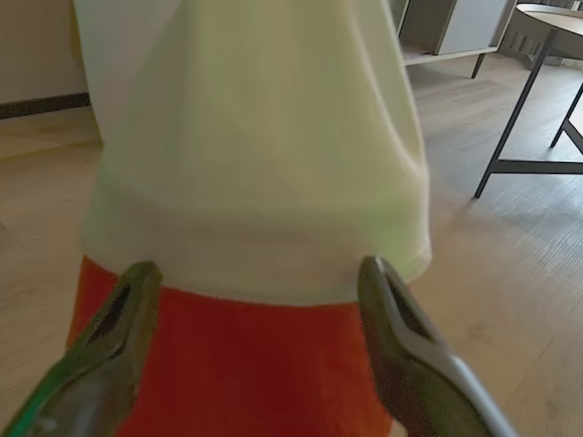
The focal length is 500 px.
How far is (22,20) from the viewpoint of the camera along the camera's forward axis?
4.040 ft

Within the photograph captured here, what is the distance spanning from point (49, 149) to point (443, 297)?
984 millimetres

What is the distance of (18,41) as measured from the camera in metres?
1.254

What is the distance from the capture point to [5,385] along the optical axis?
66.0 cm

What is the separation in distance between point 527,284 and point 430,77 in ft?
5.023

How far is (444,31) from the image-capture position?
198.7 cm

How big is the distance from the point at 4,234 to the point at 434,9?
5.745ft

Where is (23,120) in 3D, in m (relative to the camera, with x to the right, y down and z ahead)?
(-0.747, -0.273, 1.327)

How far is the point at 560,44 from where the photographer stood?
1159 millimetres

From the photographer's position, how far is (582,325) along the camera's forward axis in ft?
3.367

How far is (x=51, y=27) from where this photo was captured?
1.294 m

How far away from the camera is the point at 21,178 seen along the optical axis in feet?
3.568

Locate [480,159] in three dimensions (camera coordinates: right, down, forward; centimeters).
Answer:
(61.1, -19.1, 165.8)

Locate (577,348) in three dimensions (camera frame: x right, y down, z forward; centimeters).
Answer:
(52.3, 23.9, 96.4)

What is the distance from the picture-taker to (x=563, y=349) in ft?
3.122
